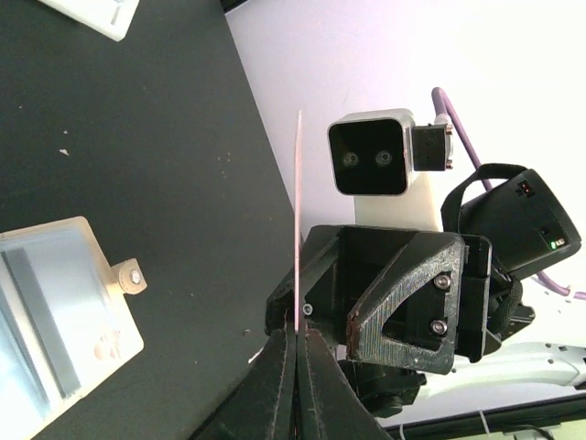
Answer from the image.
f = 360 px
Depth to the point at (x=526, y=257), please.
Approx. 22.6 cm
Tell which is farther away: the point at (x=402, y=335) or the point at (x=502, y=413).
The point at (x=502, y=413)
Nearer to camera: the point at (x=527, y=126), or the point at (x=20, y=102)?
The point at (x=20, y=102)
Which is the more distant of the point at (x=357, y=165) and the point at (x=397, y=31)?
The point at (x=397, y=31)
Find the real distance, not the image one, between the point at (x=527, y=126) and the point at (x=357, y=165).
Approx. 62.7 cm
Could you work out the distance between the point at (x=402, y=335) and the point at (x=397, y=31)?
Approx. 71.9 cm
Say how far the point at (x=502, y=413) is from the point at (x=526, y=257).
Approx. 61.8 cm
